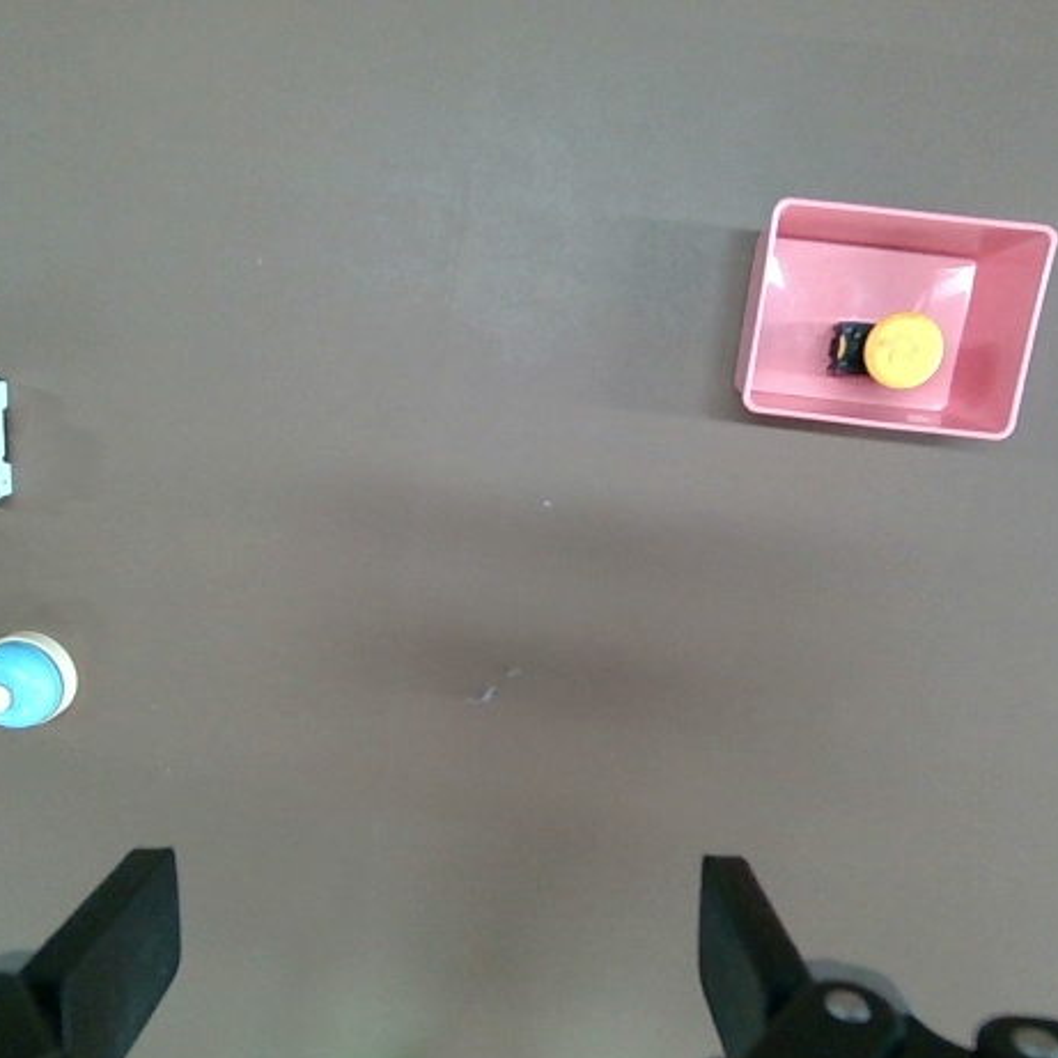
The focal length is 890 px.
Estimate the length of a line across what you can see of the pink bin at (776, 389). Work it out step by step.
True span ~ 15.2 cm
Opposite edges: (747, 303), (1034, 335)
Apparent span = sqrt((1034 - 747)**2 + (335 - 303)**2) = 289 px
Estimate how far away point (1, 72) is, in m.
0.522
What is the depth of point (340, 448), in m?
0.562
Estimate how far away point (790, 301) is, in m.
0.526
